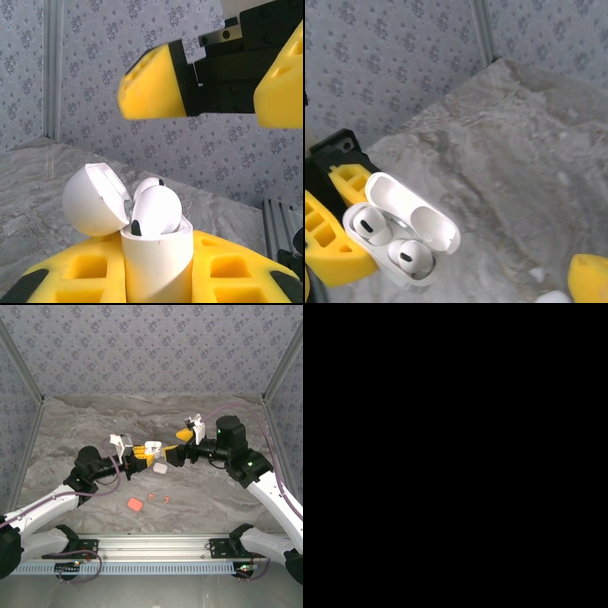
TCP lateral offset to the open white charging case located at column 420, row 217 (cm; positive means right): -0.8
end effector approach distance the open white charging case located at column 420, row 217 (cm): 4.5
